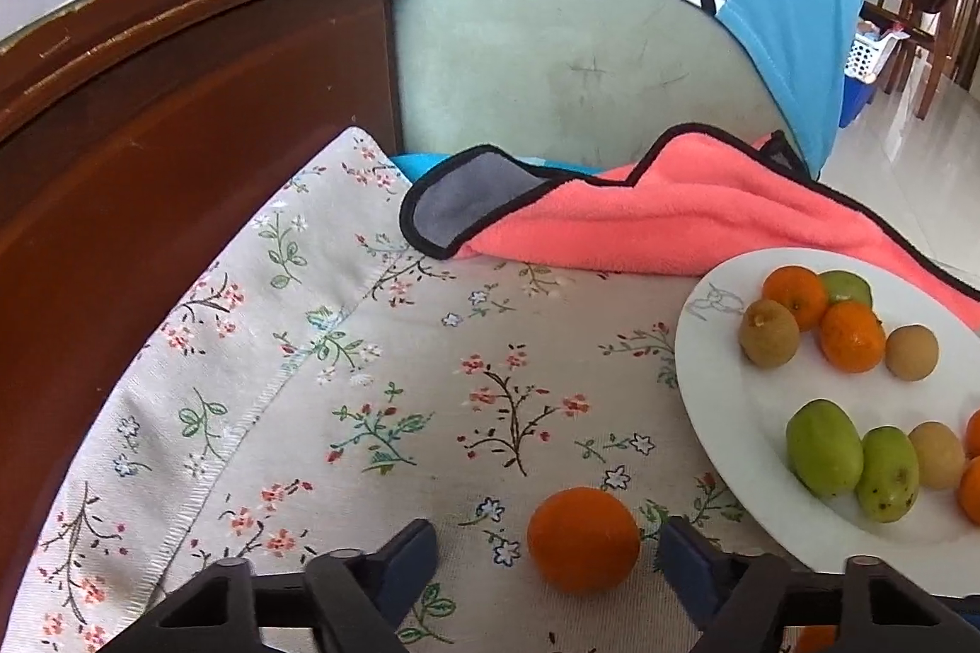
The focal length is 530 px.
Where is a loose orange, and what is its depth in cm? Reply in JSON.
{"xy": [583, 539], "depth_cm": 14.5}
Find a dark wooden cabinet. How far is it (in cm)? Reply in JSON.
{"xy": [162, 146], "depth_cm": 15.6}
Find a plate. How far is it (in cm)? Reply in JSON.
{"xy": [721, 394], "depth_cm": 20.0}
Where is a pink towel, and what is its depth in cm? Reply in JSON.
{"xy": [678, 217], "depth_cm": 25.7}
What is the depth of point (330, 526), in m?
0.169
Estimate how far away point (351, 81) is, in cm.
27.3
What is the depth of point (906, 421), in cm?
20.6
